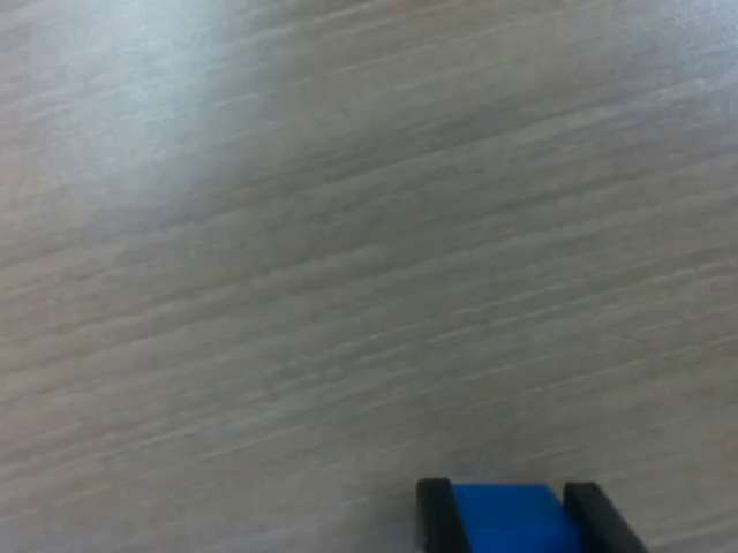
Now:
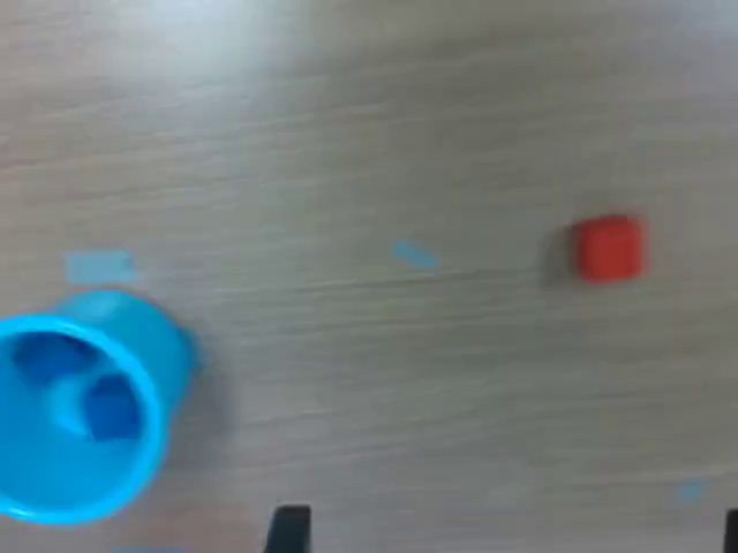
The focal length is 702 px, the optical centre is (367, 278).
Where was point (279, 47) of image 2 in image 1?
[155, 164]
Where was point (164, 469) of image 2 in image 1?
out of view
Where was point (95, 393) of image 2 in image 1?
out of view
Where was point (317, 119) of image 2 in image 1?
[253, 289]
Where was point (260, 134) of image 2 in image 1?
[141, 337]
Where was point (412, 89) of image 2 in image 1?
[434, 200]
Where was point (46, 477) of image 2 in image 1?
out of view
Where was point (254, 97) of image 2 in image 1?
[119, 267]
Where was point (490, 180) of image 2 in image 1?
[630, 356]
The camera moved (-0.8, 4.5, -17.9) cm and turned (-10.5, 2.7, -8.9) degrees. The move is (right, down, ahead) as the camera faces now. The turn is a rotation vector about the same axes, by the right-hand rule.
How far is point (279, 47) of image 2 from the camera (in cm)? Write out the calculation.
In image 1: (155, 164)
Lens distortion: small
Corrected for the turn = (155, 164) rotated by (10.5, -2.7, 8.9) degrees = (138, -13)
Shift in x = 138 − 279 = -141 px
Pixels from centre = 138 − 367 = -229 px
Depth = (focal length × move right − pixels from centre × move ahead) ÷ shift = (702 × (-0.8) − (-229) × (-17.9)) ÷ (-141) = (-561.6 − 4099.1) ÷ (-141) = -4660.7 ÷ (-141) = 33.1 cm
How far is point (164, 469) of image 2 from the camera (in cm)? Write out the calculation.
In image 1: out of view, so can't triangulate
Estimated depth ≈ 39.6 cm
